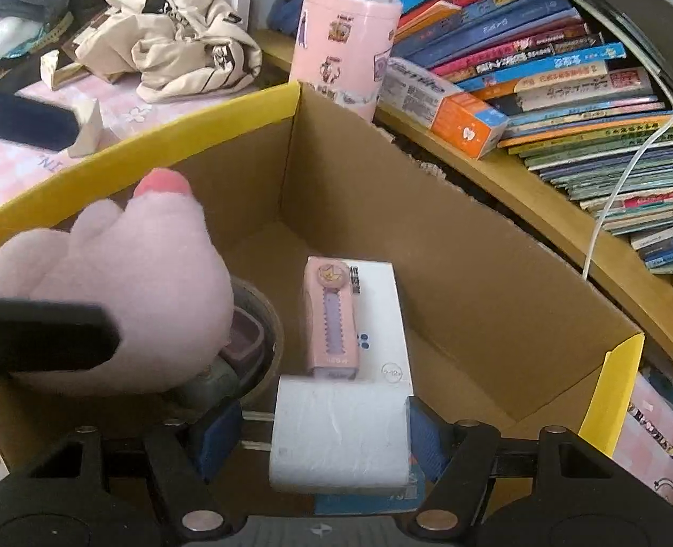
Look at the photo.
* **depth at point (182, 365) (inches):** 5
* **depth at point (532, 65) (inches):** 13
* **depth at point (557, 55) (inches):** 12
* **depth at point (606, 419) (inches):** 5
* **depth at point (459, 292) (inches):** 9
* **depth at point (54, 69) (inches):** 15
